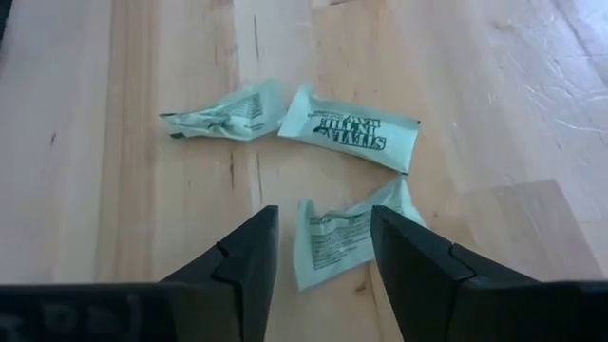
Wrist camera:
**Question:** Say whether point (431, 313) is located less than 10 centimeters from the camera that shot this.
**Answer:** Yes.

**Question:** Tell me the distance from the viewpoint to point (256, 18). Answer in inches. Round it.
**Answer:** Approx. 7 inches.

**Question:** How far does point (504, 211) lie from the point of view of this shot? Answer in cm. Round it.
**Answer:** Approx. 13 centimeters.

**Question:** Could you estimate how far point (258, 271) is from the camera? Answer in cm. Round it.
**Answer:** Approx. 7 centimeters.

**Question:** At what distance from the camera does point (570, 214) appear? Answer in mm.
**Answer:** Approx. 127 millimeters.

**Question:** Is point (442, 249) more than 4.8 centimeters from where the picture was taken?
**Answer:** Yes.

